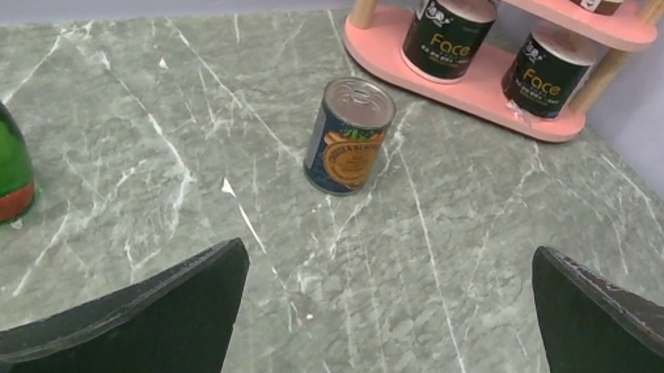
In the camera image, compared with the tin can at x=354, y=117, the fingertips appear lower.
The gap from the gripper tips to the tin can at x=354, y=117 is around 36.0 cm.
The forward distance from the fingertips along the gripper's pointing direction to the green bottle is 17.8 cm.
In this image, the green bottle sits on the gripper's left.
